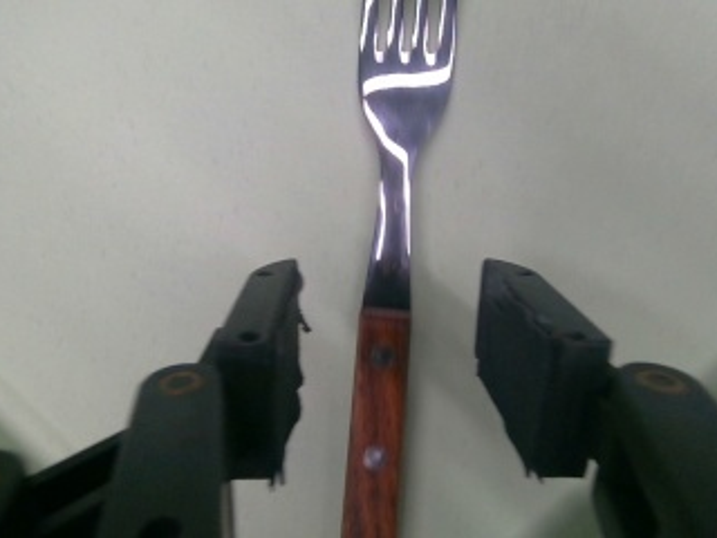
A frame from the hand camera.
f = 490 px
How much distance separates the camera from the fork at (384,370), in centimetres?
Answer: 11.3 centimetres
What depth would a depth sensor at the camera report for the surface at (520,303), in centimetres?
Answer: 8.2 centimetres
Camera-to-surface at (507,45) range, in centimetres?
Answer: 12.5 centimetres
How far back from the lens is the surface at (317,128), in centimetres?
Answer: 13.2 centimetres
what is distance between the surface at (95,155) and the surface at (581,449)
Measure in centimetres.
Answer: 14.4 centimetres
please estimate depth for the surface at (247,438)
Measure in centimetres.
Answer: 7.3 centimetres
